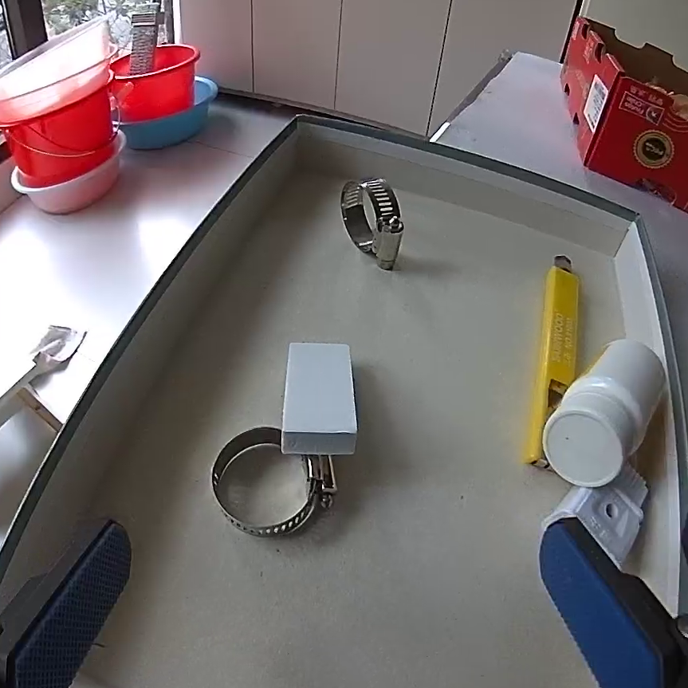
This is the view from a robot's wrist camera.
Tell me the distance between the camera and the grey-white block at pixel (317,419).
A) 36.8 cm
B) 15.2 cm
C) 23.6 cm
B) 15.2 cm
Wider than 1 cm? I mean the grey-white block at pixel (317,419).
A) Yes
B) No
A) Yes
